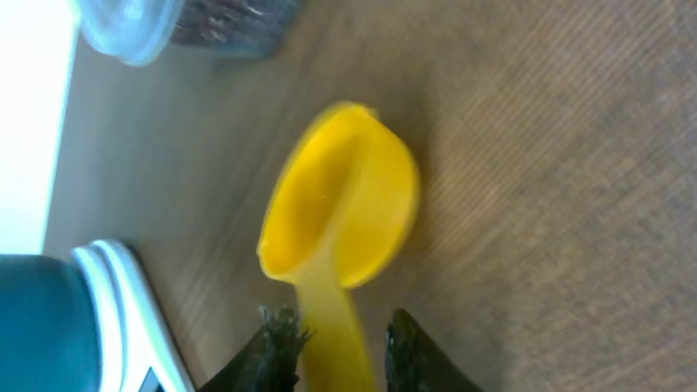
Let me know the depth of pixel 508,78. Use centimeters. approx. 11.4 centimeters
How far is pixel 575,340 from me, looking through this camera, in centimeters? approx. 10.4 centimeters
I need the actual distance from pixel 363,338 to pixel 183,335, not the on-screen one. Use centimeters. approx. 17.9 centimeters
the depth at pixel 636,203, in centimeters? approx. 9.4 centimeters
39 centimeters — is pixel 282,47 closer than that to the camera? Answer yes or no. yes
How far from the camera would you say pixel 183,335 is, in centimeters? approx. 26.8 centimeters
